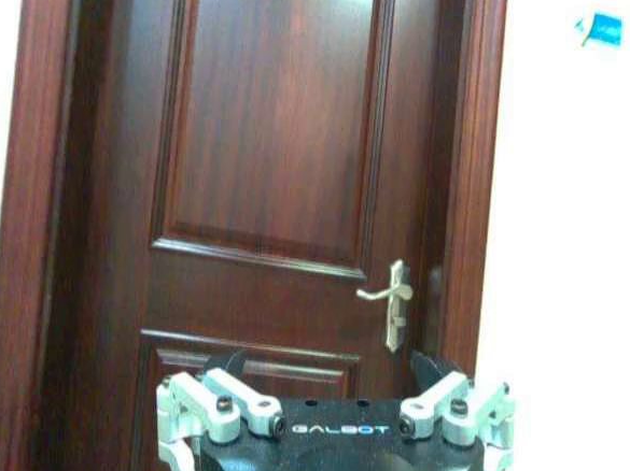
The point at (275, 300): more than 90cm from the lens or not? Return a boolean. False
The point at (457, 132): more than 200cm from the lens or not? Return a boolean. False
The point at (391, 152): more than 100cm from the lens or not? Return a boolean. False
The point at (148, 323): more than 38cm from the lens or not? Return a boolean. True
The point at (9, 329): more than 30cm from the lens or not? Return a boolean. True
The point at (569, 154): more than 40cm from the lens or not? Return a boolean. True
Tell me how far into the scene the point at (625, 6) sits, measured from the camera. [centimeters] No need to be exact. 74
